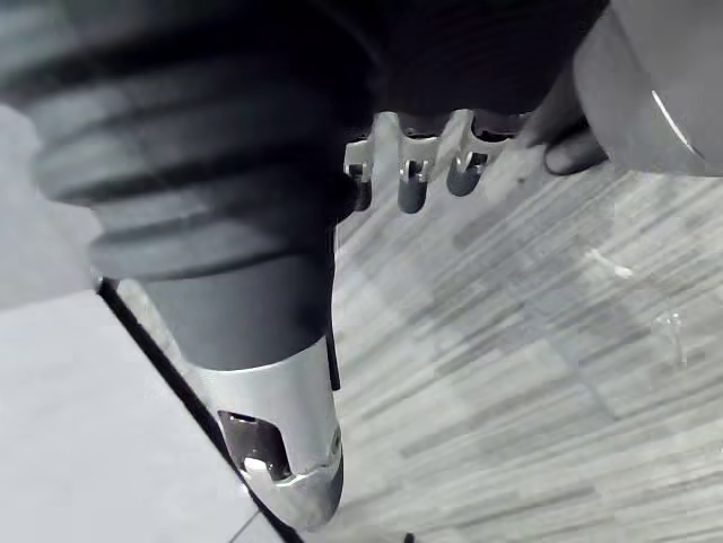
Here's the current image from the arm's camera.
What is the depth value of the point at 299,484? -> 7.6 cm
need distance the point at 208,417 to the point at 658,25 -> 120.8 cm
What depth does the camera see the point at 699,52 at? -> 13.1 cm
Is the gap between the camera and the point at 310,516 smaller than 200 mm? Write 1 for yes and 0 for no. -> 1
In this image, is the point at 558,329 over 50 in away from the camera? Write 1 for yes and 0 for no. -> 0
